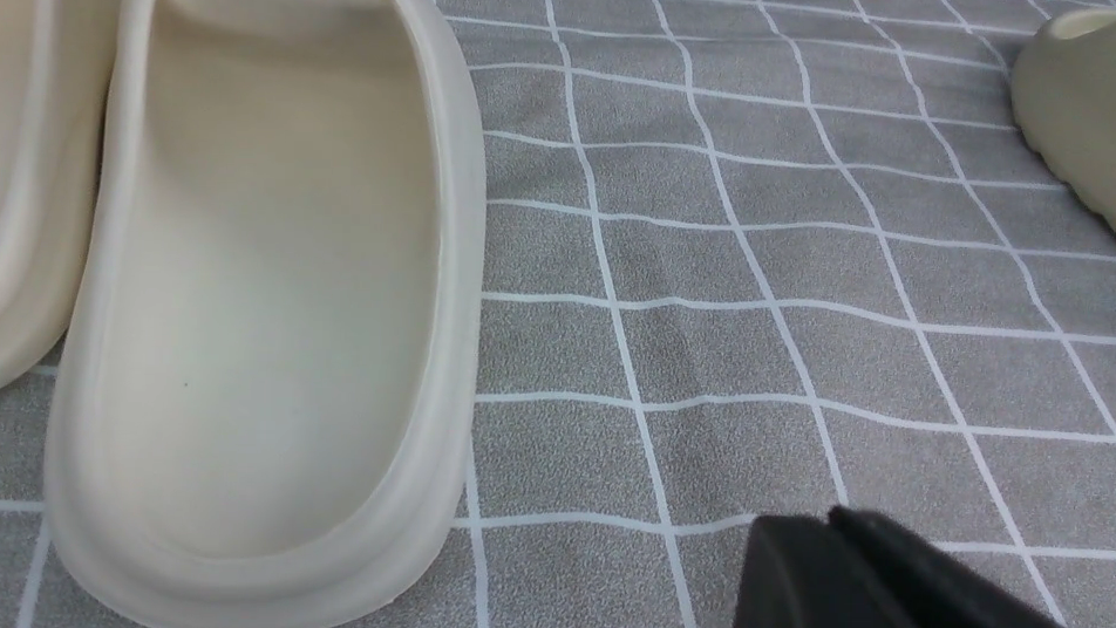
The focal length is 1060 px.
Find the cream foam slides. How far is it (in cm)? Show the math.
Position in the image: (267, 277)
Edges: (89, 245), (480, 315)
Apparent span = √((480 − 89)² + (315 − 245)²) = 397 px
Actual span ≈ 9.0 cm
Distance from the camera = focal length × actual span / apparent span = 1060 × 9.0 / 397 = 24.0 cm
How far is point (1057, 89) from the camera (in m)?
0.403
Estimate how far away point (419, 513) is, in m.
0.215
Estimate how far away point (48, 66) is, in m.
0.267
